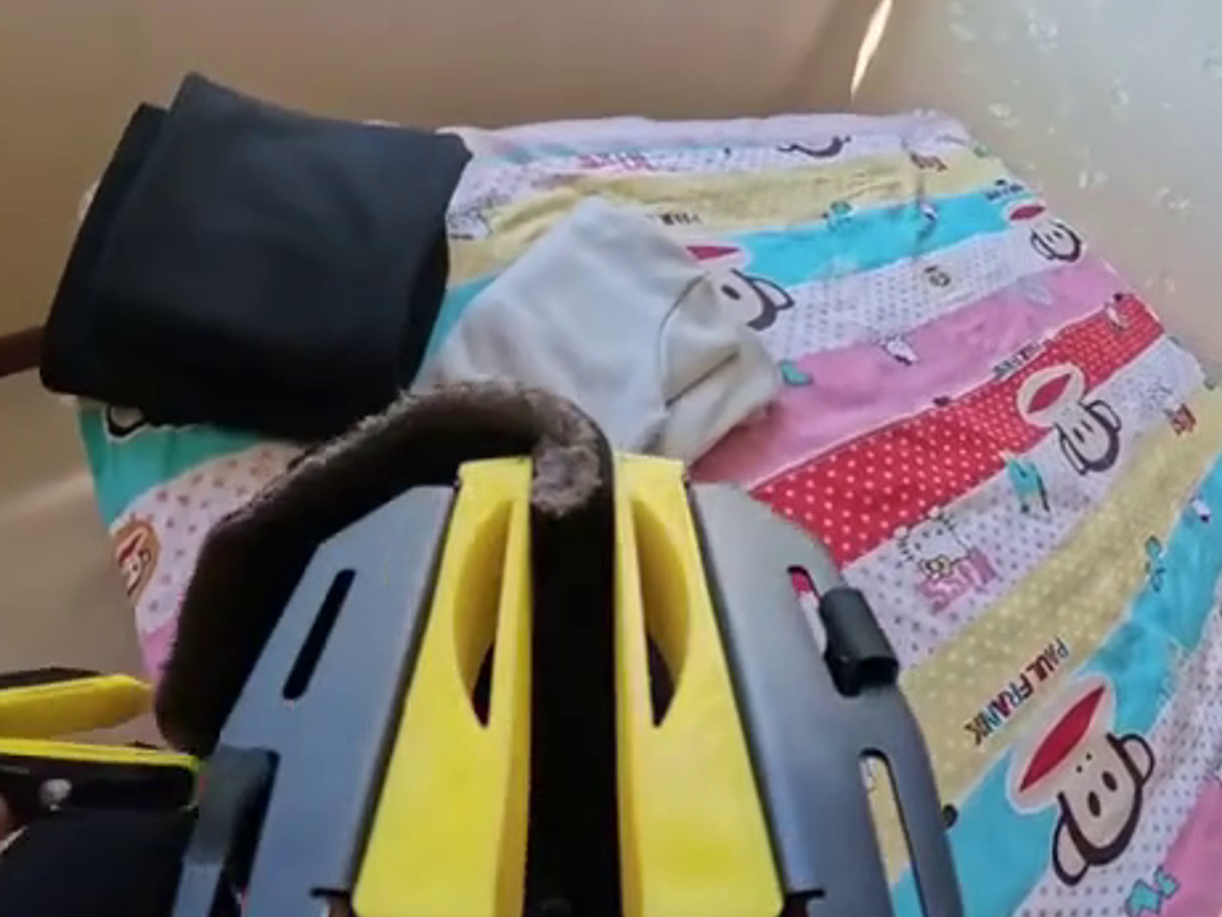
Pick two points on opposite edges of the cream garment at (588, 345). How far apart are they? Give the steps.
Actual size ≈ 24.6 cm
Endpoints: (511, 268), (698, 456)
Apparent size = √((698 − 511)² + (456 − 268)²) = 265 px
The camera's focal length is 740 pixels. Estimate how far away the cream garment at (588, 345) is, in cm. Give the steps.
Depth = focal length × actual size ÷ apparent size = 740 × 24.6 ÷ 265 = 68.7 cm
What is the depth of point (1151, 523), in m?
0.796
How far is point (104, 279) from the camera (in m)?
0.480
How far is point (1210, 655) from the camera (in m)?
0.693
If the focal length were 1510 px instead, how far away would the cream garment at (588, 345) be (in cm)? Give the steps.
Depth = focal length × actual size ÷ apparent size = 1510 × 24.6 ÷ 265 = 140.2 cm
